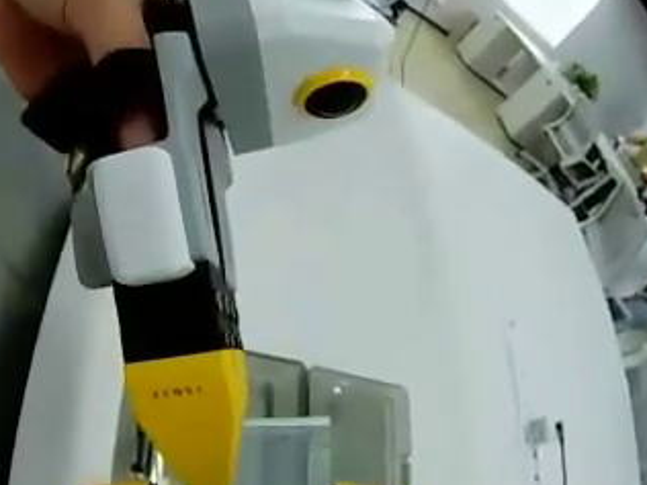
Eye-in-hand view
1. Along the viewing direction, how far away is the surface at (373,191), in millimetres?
581 mm
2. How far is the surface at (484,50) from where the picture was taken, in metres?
4.178 m
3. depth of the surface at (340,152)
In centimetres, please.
58.7 cm
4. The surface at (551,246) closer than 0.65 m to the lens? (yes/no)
No
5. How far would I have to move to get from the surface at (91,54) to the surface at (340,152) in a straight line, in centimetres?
50.0 cm
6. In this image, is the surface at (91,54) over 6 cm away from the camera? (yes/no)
Yes
